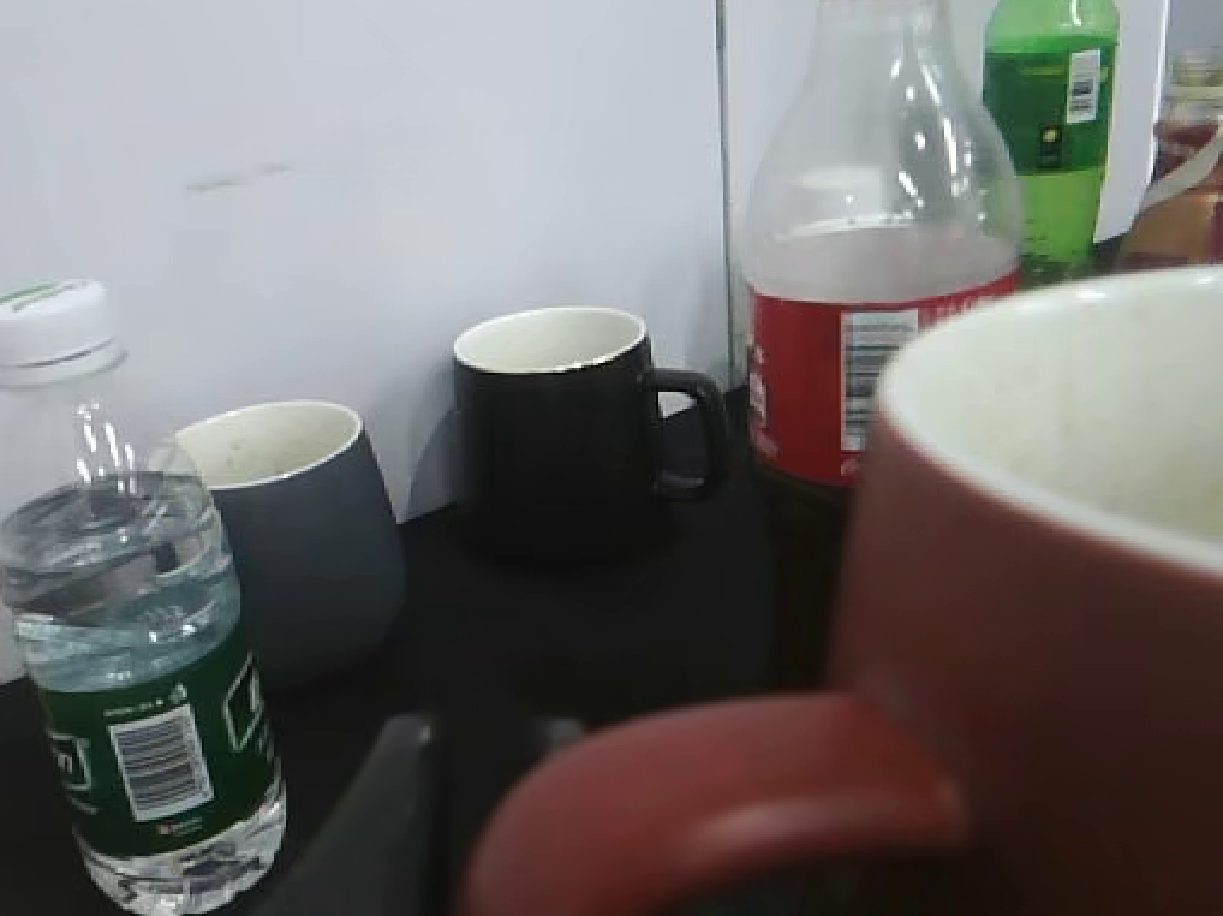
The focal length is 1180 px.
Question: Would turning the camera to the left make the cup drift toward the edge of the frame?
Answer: No

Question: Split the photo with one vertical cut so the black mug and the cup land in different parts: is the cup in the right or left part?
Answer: Left

